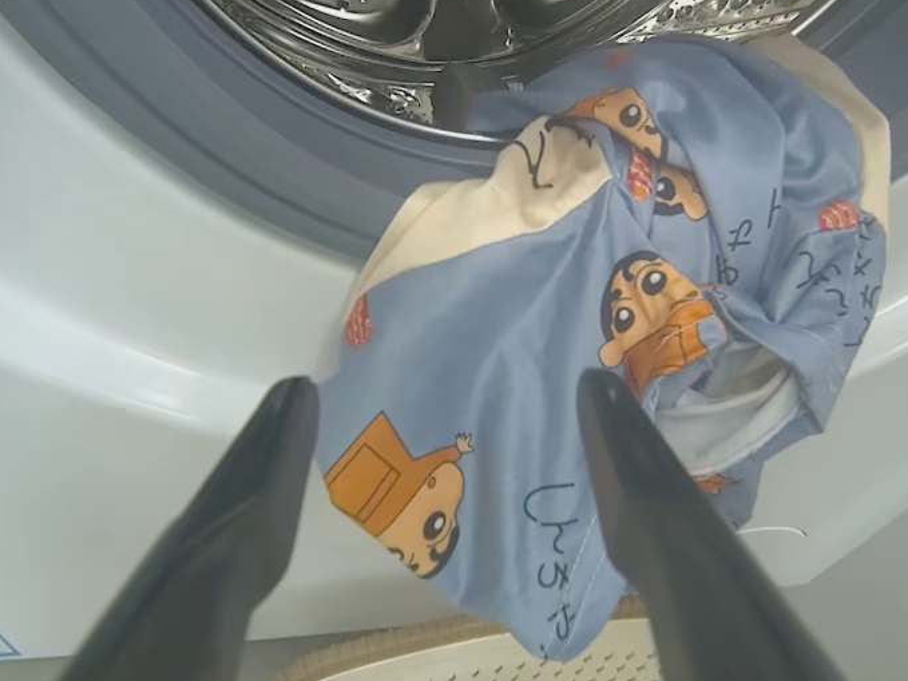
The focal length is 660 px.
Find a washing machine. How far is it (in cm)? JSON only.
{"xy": [55, 58], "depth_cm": 15.0}
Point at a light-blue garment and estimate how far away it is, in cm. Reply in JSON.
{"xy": [714, 301], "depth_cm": 19.3}
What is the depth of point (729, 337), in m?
0.187
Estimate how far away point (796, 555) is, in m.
0.428
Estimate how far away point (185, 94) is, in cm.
16.3
